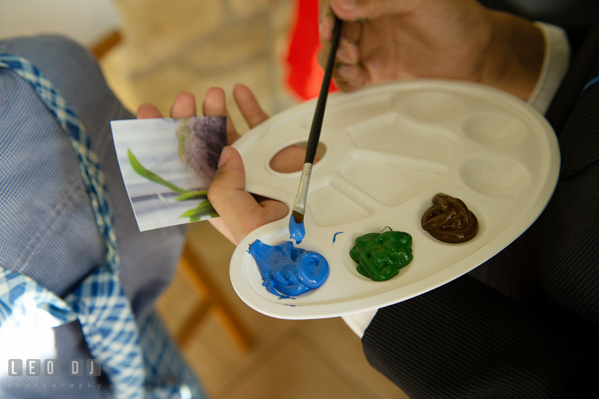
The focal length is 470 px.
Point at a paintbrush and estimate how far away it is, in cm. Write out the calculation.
Location: (316, 126)
Endpoints: (295, 221), (340, 19)
Apparent size = sqrt((340 - 295)^2 + (221 - 19)^2) = 207 px
Actual size: about 17.2 cm
Distance = focal length * actual size / apparent size = 470 * 17.2 / 207 = 39.1 cm
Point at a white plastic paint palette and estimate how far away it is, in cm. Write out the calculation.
Location: (397, 185)
Endpoints: (233, 255), (552, 130)
Apparent size = sqrt((552 - 233)^2 + (255 - 130)^2) = 343 px
Actual size: about 29.7 cm
Distance = focal length * actual size / apparent size = 470 * 29.7 / 343 = 40.7 cm
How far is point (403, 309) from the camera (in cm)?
34.1
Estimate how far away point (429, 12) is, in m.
0.515
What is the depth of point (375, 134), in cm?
45.7
